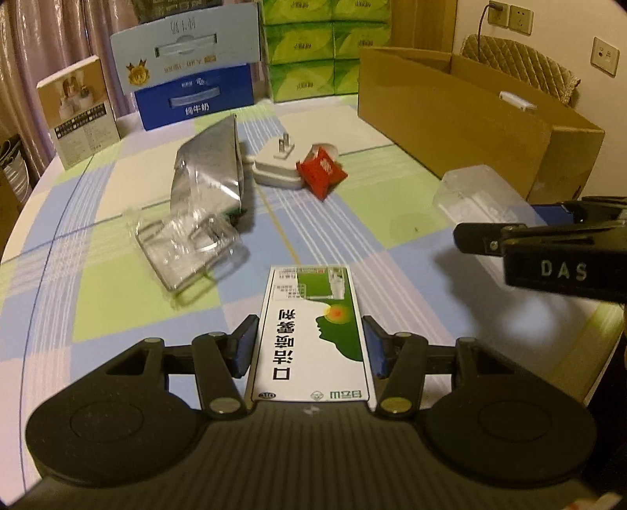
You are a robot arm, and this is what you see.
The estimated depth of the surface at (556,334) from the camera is 17 cm.
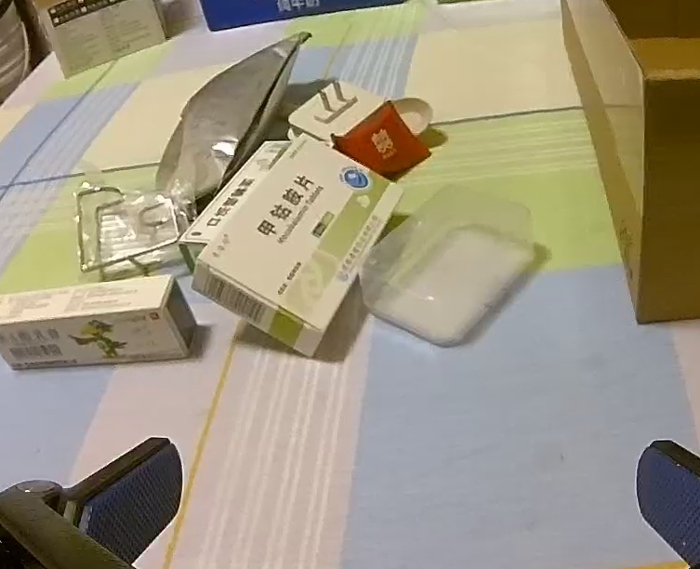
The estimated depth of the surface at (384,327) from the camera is 35 cm.
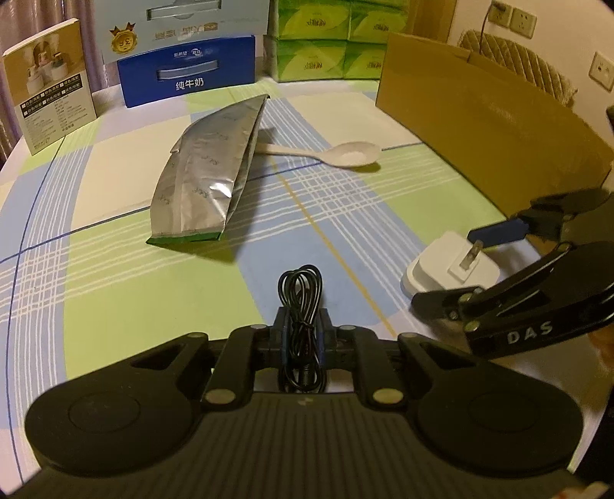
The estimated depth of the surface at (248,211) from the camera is 23 cm.
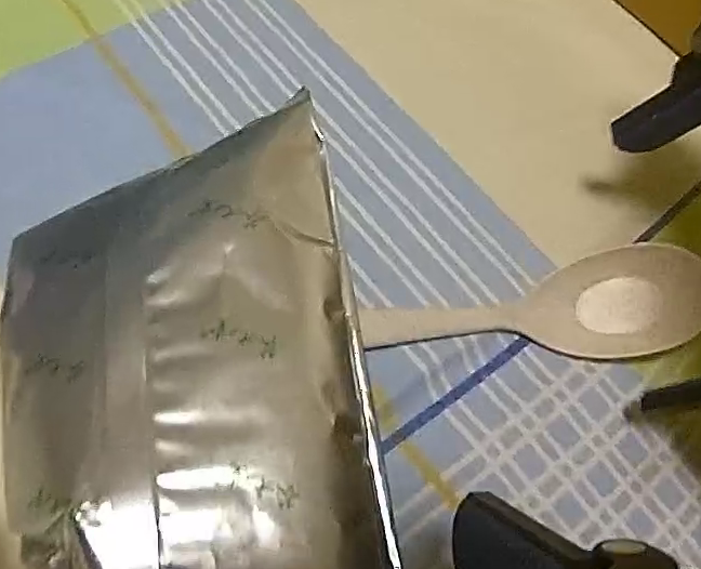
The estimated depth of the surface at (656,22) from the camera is 32 cm.
